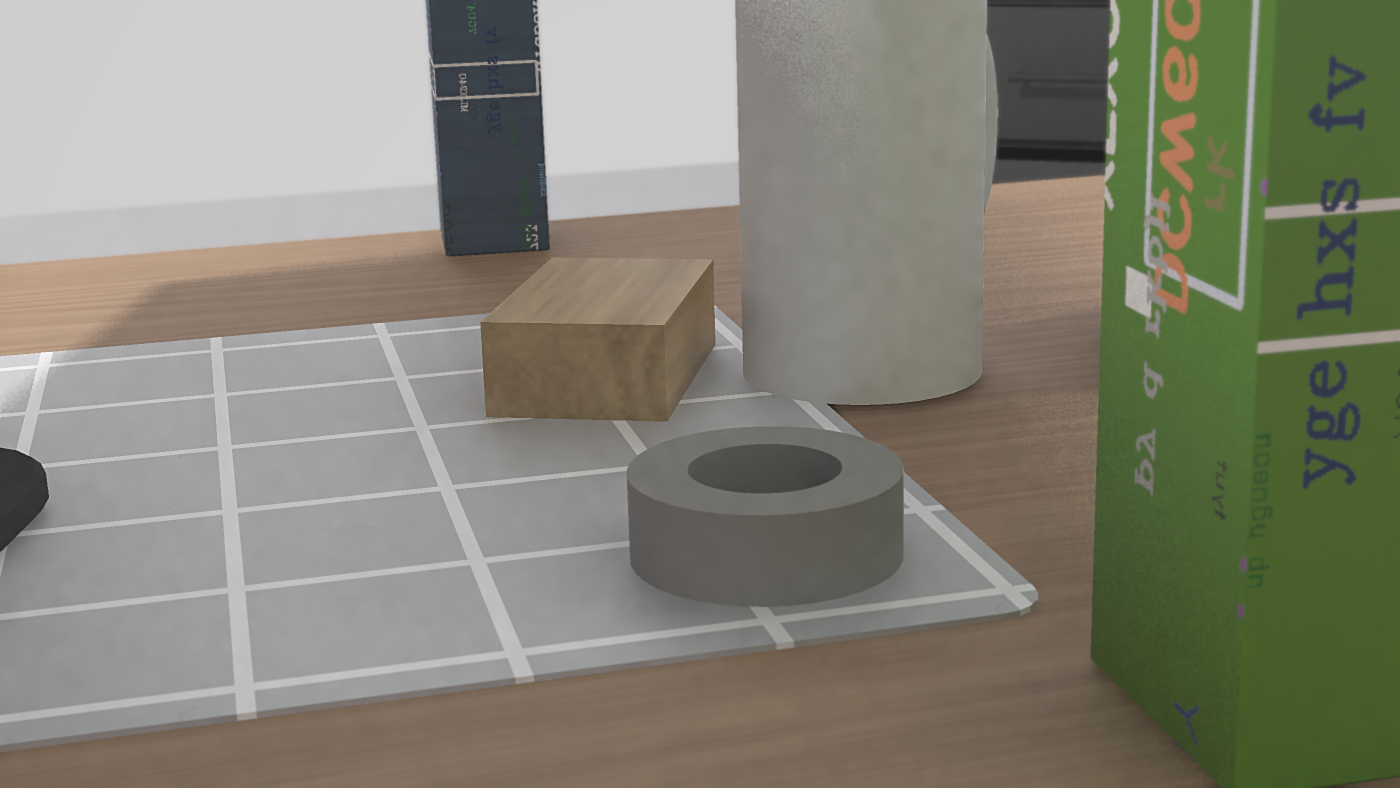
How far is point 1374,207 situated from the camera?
0.929 ft

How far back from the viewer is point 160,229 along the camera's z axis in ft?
15.203

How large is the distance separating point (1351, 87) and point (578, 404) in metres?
0.263

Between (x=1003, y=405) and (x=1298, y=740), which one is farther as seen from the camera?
(x=1003, y=405)

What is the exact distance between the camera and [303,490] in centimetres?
45.9

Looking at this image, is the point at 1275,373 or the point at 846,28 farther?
the point at 846,28

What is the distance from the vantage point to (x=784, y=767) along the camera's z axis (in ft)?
1.056

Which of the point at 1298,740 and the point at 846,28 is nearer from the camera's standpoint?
the point at 1298,740

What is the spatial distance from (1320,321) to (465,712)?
15.9cm

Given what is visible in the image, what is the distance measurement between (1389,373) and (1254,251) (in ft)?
0.096

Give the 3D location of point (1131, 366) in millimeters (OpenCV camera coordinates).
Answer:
(72, -5, 329)

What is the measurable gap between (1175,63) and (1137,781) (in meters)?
0.113

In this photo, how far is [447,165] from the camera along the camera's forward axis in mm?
697

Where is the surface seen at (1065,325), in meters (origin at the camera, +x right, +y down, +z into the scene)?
(0.110, -0.021, 0.589)

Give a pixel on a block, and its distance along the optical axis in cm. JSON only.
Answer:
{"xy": [599, 339], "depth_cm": 49.9}

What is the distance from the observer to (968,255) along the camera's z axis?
1.687 feet

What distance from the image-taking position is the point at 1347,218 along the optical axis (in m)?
0.283

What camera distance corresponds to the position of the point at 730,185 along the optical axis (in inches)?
195.91
